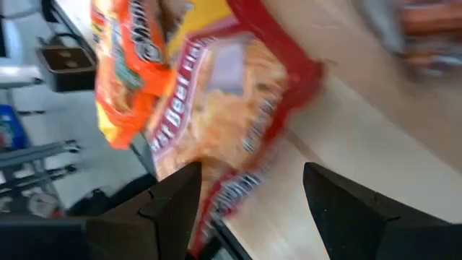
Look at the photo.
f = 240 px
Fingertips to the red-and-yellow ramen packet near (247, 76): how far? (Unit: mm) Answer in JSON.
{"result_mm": 44}
